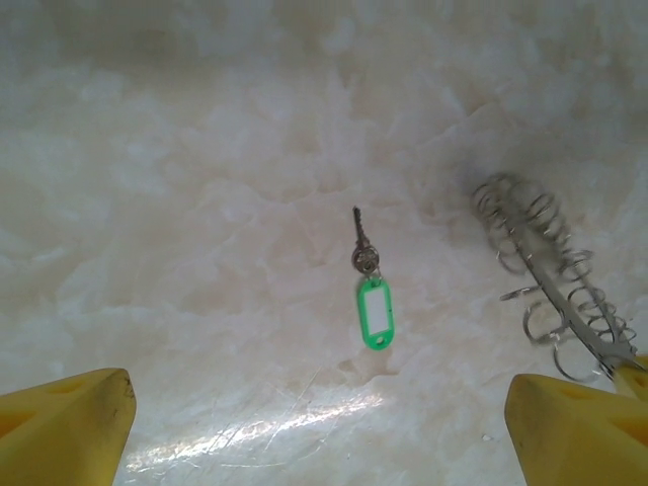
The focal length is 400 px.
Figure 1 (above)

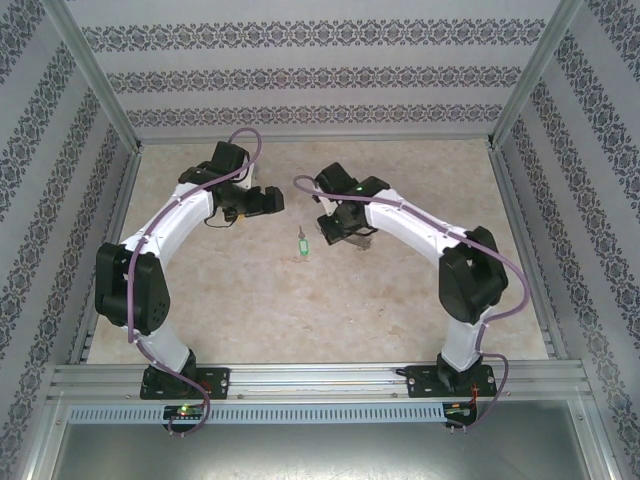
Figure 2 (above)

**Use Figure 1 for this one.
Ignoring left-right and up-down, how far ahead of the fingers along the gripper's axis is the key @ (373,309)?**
In the gripper's forward direction, the gap from the tips to the key @ (373,309) measures 14.3 centimetres.

